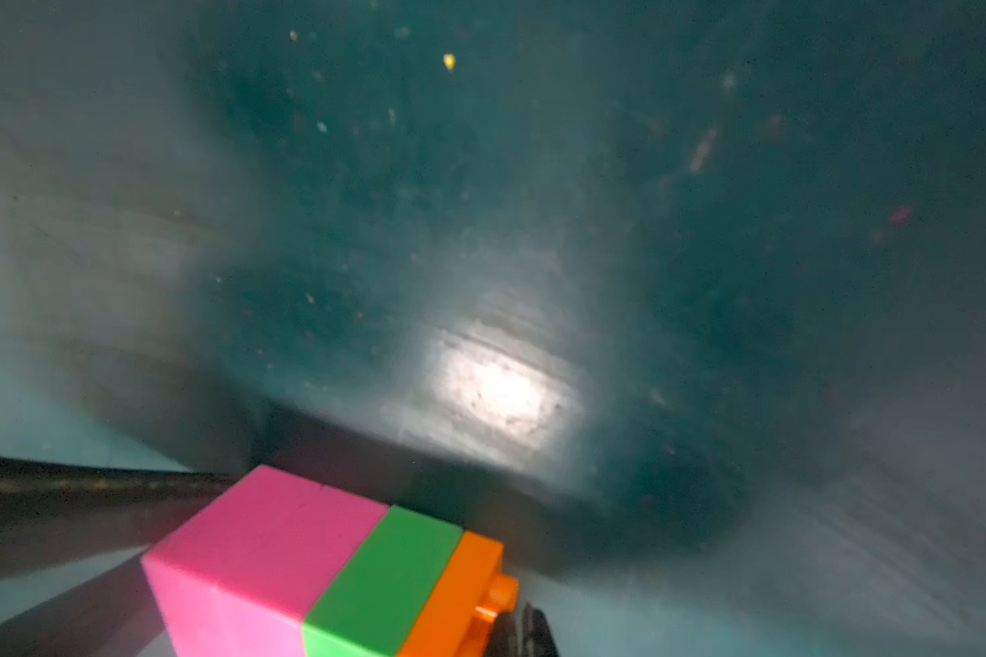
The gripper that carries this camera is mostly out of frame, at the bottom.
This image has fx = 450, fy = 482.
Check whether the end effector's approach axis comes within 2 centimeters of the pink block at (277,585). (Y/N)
N
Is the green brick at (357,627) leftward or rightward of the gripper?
left
